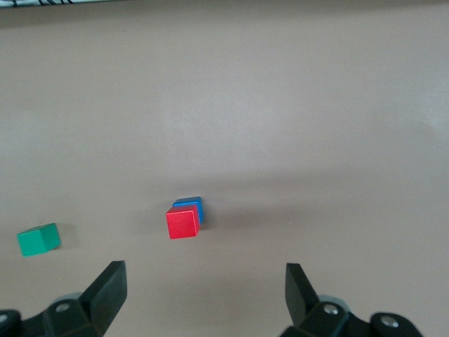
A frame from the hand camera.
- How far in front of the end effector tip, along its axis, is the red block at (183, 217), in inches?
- Ignoring sideways offset, the red block at (183, 217) is ahead of the fingertips along the gripper's pointing direction by 12.1 in.
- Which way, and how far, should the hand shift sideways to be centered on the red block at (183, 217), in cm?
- Lining my fingers up with the red block at (183, 217) takes a sideways move of 6.1 cm left.
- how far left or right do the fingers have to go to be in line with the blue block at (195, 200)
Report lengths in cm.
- In the left-right direction, the blue block at (195, 200) is displaced from the claw by 4.7 cm left.
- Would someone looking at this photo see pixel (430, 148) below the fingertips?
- No.
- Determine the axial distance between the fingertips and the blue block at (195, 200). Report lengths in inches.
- The axial distance from the jaws to the blue block at (195, 200) is 14.7 in.
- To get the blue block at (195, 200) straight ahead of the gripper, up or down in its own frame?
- In the tool frame, pointing straight at the blue block at (195, 200) requires the gripper to move down.
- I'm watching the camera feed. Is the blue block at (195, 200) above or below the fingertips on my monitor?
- The blue block at (195, 200) appears above the fingertips in the 2D image.
